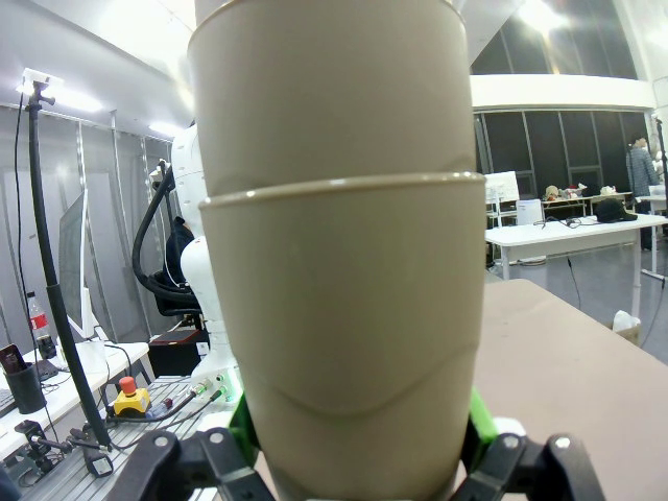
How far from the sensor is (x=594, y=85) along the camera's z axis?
4742mm

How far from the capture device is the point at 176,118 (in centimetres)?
470.6

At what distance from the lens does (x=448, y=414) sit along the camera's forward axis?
0.084 m

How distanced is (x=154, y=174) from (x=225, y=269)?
108.20 inches

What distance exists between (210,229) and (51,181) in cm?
428.3

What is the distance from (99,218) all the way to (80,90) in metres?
1.596

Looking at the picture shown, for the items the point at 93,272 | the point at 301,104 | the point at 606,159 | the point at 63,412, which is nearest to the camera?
the point at 301,104

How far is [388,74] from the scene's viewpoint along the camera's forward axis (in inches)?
2.45

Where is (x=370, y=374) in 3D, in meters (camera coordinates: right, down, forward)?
(0.008, 0.022, 0.073)

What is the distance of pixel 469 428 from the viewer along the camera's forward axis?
99mm

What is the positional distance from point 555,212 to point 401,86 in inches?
256.29

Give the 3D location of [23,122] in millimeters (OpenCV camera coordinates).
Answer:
(-3245, -1483, 2736)

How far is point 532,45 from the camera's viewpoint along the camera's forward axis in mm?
4642

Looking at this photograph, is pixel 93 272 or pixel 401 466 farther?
pixel 93 272

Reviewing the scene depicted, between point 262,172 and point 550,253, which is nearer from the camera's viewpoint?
point 262,172

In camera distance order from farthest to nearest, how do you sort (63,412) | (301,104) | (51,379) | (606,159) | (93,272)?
(606,159) → (93,272) → (51,379) → (63,412) → (301,104)

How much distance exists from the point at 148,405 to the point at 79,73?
10.609 feet

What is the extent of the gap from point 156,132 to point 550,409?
19.159 feet

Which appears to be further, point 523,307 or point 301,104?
point 523,307

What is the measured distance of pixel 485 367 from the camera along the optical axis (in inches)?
20.90

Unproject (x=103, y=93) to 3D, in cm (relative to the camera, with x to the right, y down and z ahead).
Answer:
(-242.2, -180.6, 314.5)

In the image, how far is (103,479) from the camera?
54.1cm

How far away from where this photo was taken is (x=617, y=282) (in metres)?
3.022
